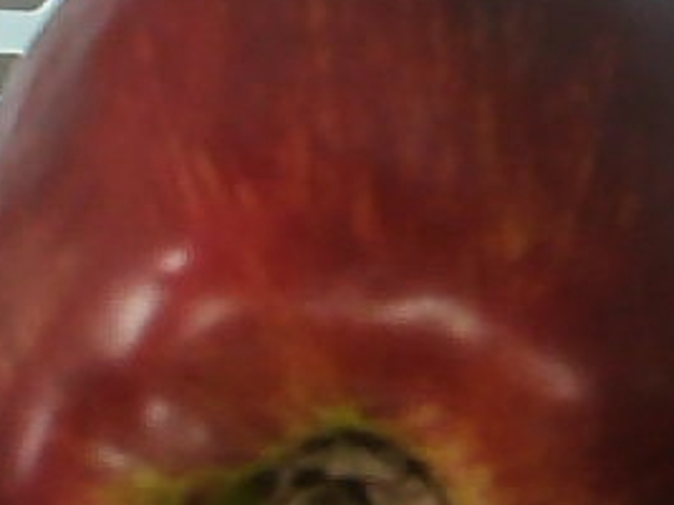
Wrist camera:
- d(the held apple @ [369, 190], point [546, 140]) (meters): 0.013
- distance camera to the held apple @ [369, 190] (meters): 0.086
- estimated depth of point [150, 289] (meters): 0.086
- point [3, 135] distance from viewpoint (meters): 0.102
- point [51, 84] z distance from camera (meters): 0.098
